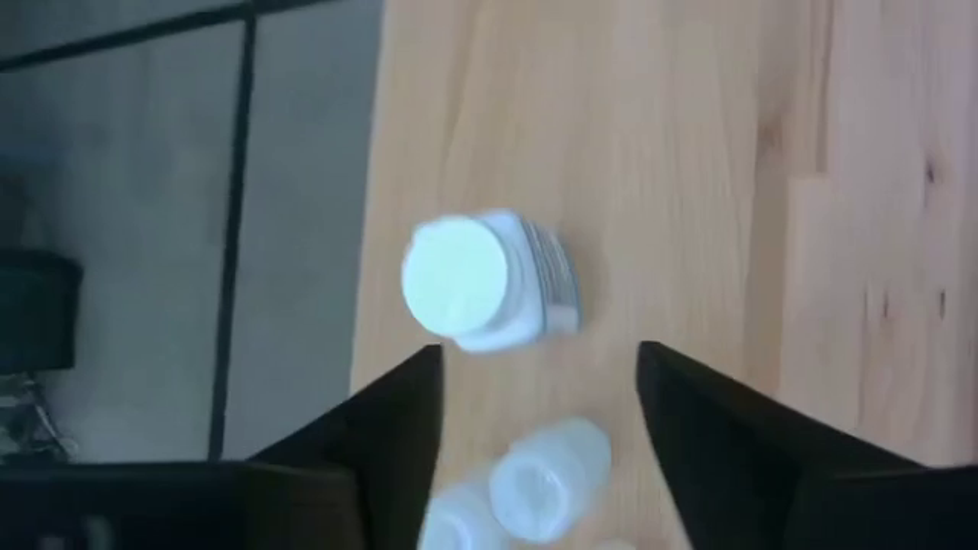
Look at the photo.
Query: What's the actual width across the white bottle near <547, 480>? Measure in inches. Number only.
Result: 1.3
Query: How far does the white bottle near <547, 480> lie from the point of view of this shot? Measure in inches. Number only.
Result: 6.7
